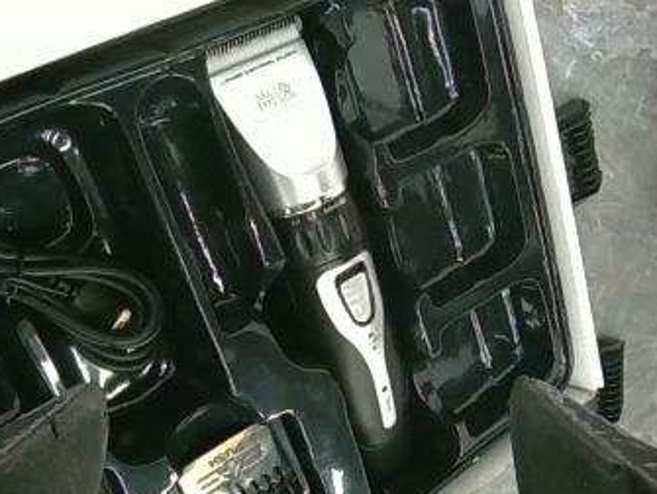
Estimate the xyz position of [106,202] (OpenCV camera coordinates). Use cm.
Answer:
(-7.1, -1.4, 24.5)

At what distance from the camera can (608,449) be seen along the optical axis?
0.336 ft

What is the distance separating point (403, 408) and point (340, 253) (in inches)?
3.06

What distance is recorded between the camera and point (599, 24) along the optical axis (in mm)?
399

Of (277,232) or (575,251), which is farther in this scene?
(575,251)

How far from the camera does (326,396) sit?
0.888 ft

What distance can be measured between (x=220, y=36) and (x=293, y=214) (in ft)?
0.202

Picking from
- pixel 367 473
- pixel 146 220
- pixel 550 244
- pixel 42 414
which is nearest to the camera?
pixel 42 414

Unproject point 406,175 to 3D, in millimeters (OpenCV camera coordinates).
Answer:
(28, -25, 280)

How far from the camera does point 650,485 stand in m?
0.089

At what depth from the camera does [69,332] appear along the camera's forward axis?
0.235 meters

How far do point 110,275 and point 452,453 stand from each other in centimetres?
15.7

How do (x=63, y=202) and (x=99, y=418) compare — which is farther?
(x=63, y=202)

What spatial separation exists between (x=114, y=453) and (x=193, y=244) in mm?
69

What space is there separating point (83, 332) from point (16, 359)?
0.023 metres

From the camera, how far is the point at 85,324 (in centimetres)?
23.9

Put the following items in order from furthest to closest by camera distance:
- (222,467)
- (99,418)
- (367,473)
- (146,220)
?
1. (367,473)
2. (222,467)
3. (146,220)
4. (99,418)

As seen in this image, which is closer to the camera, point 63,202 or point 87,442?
point 87,442

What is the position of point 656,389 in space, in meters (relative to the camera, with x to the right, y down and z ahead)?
(0.206, 0.089, 0.479)

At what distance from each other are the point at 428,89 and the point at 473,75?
0.061 ft

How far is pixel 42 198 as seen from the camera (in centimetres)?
24.7

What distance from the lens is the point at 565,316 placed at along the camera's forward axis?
331 millimetres

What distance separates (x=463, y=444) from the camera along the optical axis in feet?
1.020
